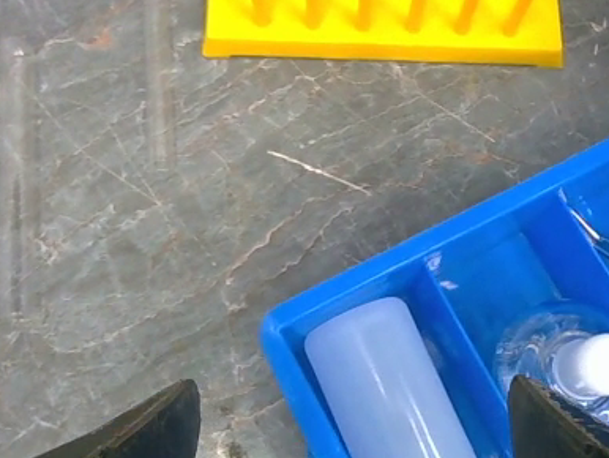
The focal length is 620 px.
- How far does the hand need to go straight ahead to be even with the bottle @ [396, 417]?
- Approx. 2.9 inches.
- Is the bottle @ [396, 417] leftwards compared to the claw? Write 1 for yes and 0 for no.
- 0
